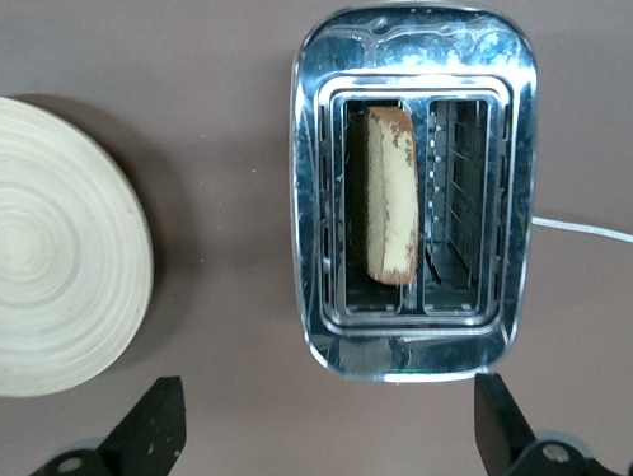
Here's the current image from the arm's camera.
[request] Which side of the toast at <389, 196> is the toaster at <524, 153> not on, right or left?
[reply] left
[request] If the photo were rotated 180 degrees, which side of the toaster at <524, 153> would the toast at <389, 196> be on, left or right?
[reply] right
